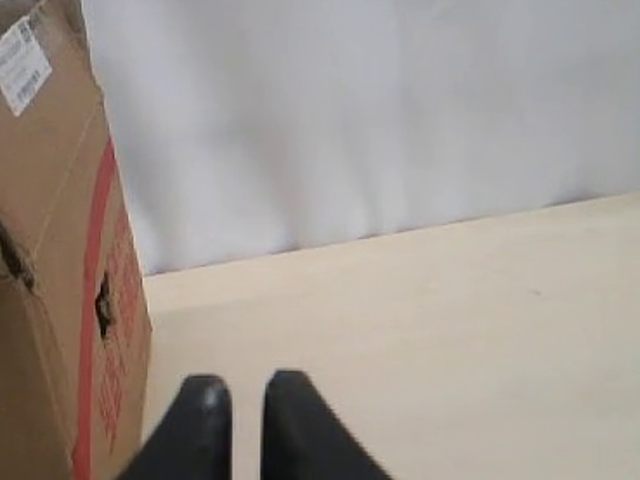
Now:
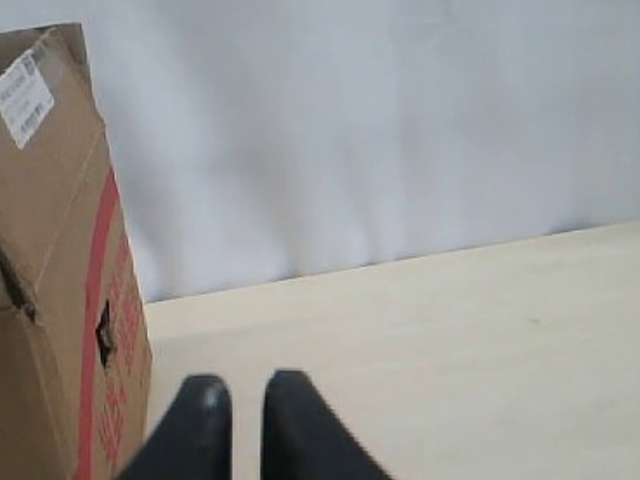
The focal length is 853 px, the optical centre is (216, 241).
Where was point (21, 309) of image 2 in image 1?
[19, 278]
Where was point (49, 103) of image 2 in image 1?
[46, 70]
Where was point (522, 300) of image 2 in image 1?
[523, 272]
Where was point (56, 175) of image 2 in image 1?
[54, 145]
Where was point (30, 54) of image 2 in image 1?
[26, 21]
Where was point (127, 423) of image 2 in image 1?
[126, 396]
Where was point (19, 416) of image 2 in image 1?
[18, 386]
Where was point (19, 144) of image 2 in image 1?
[16, 112]
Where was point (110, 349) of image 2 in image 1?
[109, 321]
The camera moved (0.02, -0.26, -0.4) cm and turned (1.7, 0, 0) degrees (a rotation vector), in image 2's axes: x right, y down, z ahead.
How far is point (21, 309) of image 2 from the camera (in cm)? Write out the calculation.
Same point in image 1: (19, 278)
Lens distortion: small
Without the rotation = (19, 278) rotated by (-1.7, 0, 0) degrees = (19, 303)
Disparity in y = 303 - 309 = -6 px, too small to triangulate
Estimated depth ≈ 32.9 cm
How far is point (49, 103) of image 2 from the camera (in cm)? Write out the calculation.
Same point in image 1: (46, 70)
Lens distortion: small
Without the rotation = (46, 70) rotated by (-1.7, 0, 0) degrees = (47, 96)
Disparity in y = 96 - 103 = -7 px, too small to triangulate
Estimated depth ≈ 46.7 cm
